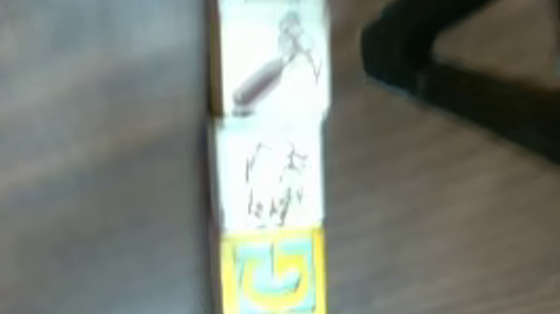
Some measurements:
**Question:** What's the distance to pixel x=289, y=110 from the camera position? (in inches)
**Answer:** about 7.3 inches

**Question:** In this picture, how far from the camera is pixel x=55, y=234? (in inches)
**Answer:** about 8.2 inches

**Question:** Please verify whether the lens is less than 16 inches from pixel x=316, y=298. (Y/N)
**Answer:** Y

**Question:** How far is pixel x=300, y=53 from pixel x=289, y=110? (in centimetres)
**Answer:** about 1.6 centimetres

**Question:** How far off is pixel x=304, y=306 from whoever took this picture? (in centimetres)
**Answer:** about 19.3 centimetres

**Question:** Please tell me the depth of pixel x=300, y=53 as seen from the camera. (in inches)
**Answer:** about 7.3 inches

